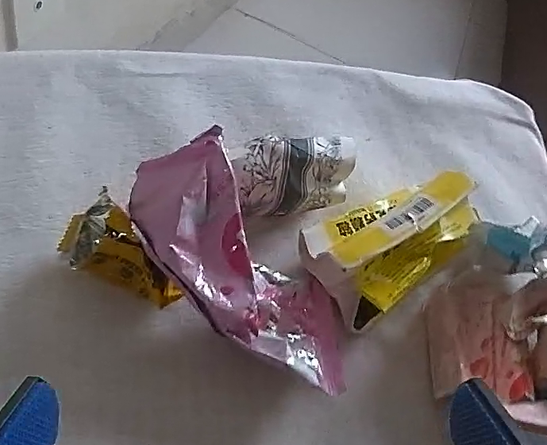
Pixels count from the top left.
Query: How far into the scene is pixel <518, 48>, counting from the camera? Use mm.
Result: Roughly 1160 mm
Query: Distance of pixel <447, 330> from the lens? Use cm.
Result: Roughly 27.2 cm
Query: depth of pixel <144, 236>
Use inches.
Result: Roughly 8.8 in
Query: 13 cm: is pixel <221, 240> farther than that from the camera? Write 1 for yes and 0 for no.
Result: 1
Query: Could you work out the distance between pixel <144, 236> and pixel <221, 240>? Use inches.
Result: Roughly 1.4 in
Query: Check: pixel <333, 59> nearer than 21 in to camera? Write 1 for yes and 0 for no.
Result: 0
